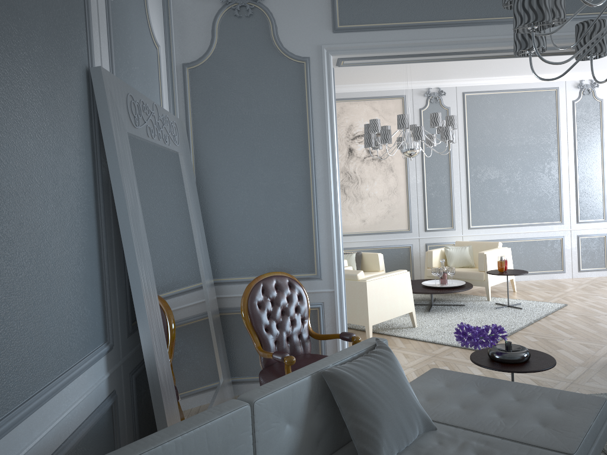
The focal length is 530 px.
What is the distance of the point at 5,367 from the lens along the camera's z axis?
129 cm

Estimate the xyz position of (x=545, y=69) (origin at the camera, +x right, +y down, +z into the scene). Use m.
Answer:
(3.05, -1.88, 6.63)

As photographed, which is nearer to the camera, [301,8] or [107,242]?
[107,242]

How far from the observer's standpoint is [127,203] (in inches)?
75.9

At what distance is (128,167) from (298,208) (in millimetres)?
1544

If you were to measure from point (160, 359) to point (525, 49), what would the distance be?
5.97ft

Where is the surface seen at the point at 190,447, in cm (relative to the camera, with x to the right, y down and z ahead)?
(-30, 60, 139)

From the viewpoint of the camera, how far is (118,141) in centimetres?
195

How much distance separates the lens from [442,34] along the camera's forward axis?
11.1 feet

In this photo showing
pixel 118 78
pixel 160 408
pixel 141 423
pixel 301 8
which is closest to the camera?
pixel 160 408

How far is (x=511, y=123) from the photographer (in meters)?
7.05

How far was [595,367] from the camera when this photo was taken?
363 cm

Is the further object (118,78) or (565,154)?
(565,154)

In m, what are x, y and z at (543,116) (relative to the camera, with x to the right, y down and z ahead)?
(3.23, -1.37, 7.05)

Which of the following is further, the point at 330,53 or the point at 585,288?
the point at 585,288

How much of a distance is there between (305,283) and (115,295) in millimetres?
1569

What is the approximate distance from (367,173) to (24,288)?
5940mm

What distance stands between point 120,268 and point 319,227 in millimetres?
1551

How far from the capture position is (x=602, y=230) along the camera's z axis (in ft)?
23.3

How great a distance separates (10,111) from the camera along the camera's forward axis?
4.51 feet

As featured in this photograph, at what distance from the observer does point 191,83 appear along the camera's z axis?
134 inches

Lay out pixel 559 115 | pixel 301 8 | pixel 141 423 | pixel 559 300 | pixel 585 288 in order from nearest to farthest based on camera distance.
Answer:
pixel 141 423
pixel 301 8
pixel 559 300
pixel 585 288
pixel 559 115

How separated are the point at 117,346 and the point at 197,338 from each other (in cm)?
71
